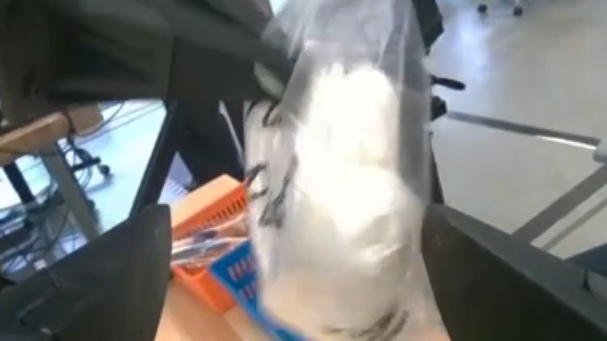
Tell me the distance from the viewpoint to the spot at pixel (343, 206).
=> 0.114 metres
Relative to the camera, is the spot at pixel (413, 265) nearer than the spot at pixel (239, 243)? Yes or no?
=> yes
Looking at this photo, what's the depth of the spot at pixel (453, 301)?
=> 0.097 metres
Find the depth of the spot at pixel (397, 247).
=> 0.111 metres
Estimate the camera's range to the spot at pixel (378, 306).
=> 0.114 metres
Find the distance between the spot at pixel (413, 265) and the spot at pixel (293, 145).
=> 0.038 metres
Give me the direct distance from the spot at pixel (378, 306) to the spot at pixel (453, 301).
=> 0.020 metres
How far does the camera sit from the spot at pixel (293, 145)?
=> 0.123 metres
